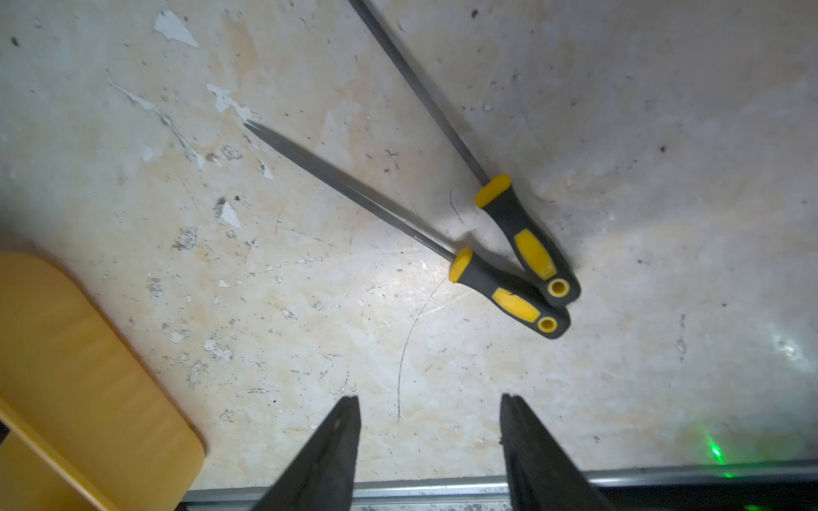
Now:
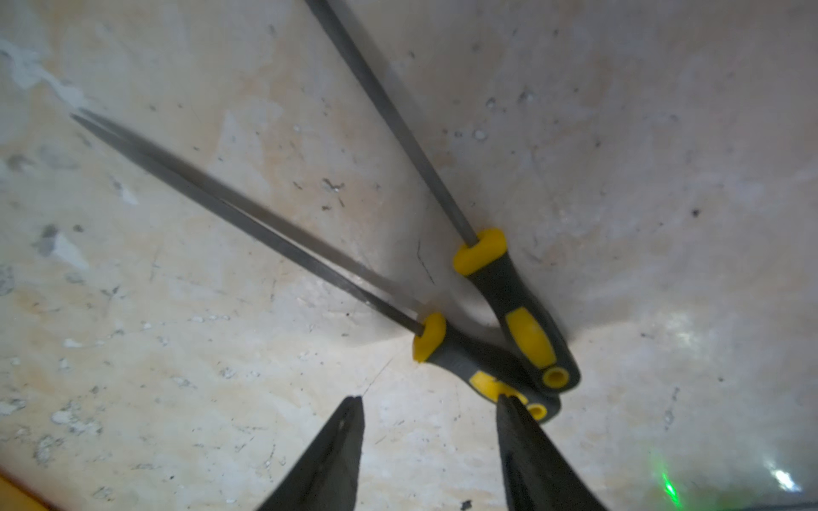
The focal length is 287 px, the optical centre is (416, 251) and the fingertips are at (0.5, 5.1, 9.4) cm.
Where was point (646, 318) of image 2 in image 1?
[639, 246]
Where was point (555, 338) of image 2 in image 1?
[554, 253]
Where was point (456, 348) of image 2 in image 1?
[480, 272]
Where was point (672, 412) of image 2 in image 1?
[684, 341]
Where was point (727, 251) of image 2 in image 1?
[699, 179]
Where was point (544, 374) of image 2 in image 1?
[548, 285]
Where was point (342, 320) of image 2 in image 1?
[398, 258]
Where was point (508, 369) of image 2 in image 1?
[522, 287]
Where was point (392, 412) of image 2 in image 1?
[436, 340]
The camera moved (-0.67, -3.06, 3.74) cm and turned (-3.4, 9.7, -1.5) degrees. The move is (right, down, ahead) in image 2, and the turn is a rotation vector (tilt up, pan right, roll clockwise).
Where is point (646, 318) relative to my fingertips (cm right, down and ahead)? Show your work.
Match in image 1: (639, 246)
Lens distortion: small
Without the rotation = (639, 246) rotated by (3.4, -9.7, 1.5) degrees = (570, 235)
Shift in y = 235 - 318 = -83 px
Pixels from centre = 235 - 251 = -16 px
Depth = (focal length * move down - pixels from centre * move ahead) / shift = (287 * (-3.06) - (-16) * 3.74) / (-83) = (-878.22 - (-59.84)) / (-83) = -818.38 / (-83) = 9.9 cm
Right of the camera = (x - centre x) * depth / focal length = (646 - 416) * 9.9 / 287 = 7.9 cm
Down from the camera = (y - centre y) * depth / focal length = (318 - 251) * 9.9 / 287 = 2.3 cm
Offset = (right, down, depth) - fingertips = (7.9, 2.3, 9.9) - (0.5, 5.1, 9.4) = (7.4, -2.8, 0.5) cm
Would the fingertips close on that exact spot? no
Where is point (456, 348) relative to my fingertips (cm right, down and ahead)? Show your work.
Match in image 1: (480, 272)
Lens distortion: small
Without the rotation = (480, 272) rotated by (3.4, -9.7, 1.5) degrees = (430, 256)
Shift in y = 256 - 348 = -92 px
Pixels from centre = 256 - 251 = 5 px
Depth = (focal length * move down - pixels from centre * move ahead) / shift = (287 * (-3.06) - 5 * 3.74) / (-92) = (-878.22 - 18.7) / (-92) = -896.92 / (-92) = 9.7 cm
Right of the camera ~ 1.3 cm
Down from the camera ~ 3.1 cm
Offset = (right, down, depth) - fingertips = (1.3, 3.1, 9.7) - (0.5, 5.1, 9.4) = (0.8, -2.0, 0.3) cm
Would the fingertips close on that exact spot? maybe
